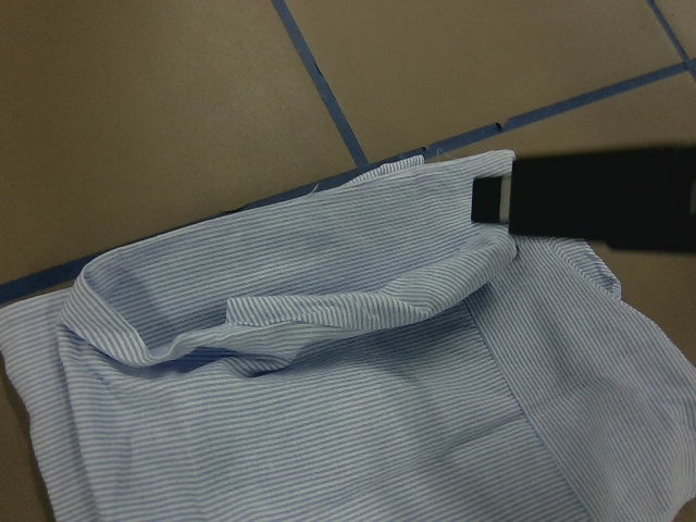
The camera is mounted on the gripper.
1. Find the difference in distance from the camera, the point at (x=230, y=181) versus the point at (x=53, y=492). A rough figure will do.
8 cm.
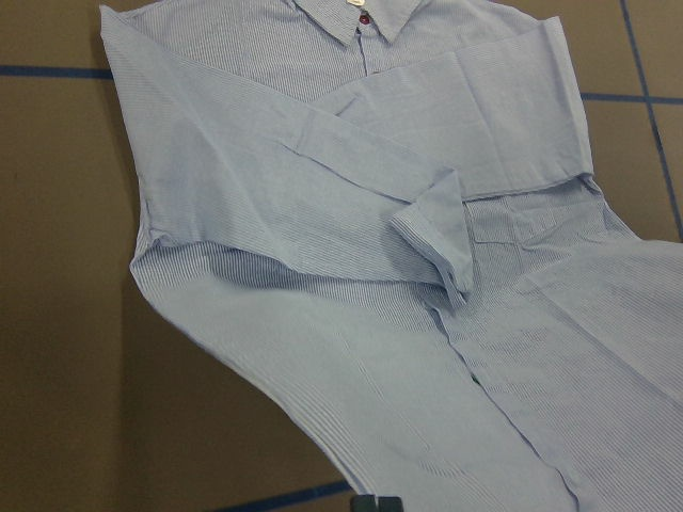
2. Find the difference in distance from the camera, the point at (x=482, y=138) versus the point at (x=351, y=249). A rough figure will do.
8 cm.
